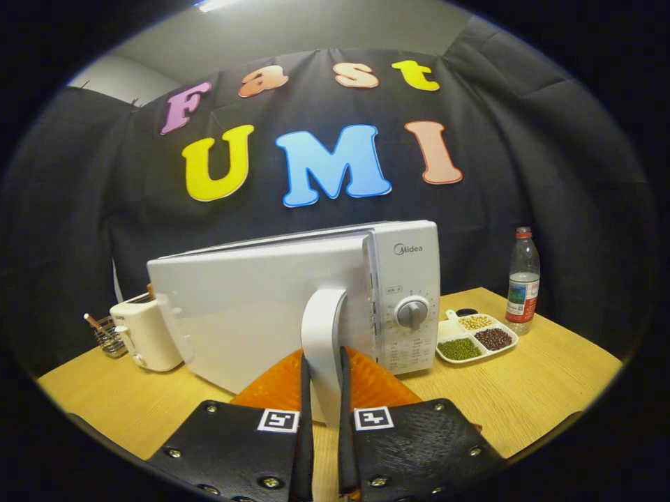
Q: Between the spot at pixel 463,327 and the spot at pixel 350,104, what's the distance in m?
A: 0.872
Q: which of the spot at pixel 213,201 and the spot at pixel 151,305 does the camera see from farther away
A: spot at pixel 213,201
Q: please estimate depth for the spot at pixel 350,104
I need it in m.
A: 0.684
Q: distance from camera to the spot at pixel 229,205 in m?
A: 0.719
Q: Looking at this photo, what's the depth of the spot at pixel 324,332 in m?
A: 0.110
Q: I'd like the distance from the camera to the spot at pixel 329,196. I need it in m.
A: 0.710
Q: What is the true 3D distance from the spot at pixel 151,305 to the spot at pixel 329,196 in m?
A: 0.596
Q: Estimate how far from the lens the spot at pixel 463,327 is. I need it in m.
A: 0.358
